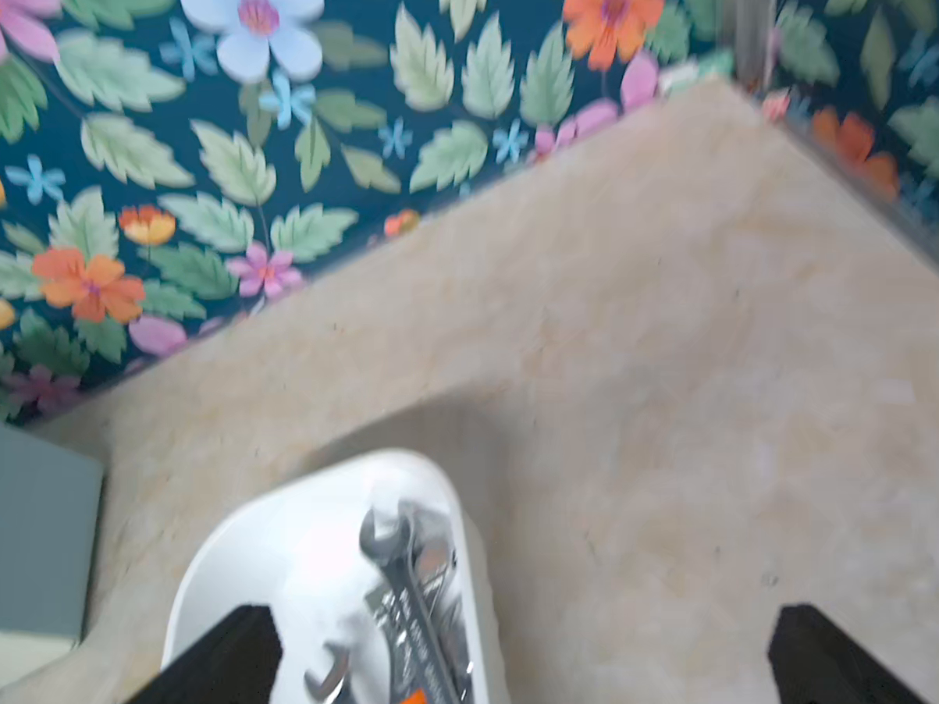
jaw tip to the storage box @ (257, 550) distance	10 inches
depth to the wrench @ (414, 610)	11 inches
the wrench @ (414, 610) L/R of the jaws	Left
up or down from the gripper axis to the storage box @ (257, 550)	Down
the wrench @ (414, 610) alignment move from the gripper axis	2 inches left, 6 inches down
